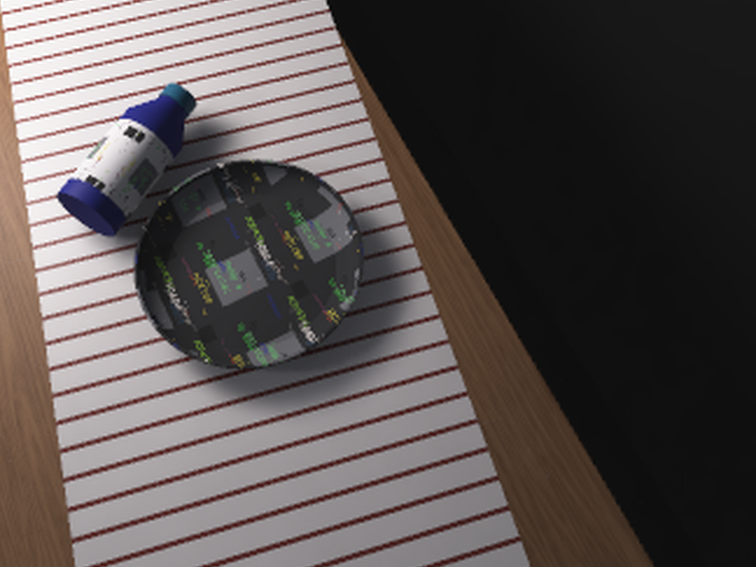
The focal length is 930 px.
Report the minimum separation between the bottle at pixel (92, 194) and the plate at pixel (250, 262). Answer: around 0.6 inches
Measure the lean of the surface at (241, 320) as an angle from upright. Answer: around 90°
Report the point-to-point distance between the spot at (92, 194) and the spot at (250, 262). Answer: around 5.2 inches
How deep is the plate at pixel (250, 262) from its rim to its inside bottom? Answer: around 0.8 inches
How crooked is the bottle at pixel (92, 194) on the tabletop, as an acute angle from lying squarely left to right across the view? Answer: around 61°
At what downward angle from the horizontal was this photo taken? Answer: around 66°
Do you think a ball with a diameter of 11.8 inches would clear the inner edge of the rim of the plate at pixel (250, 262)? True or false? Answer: false
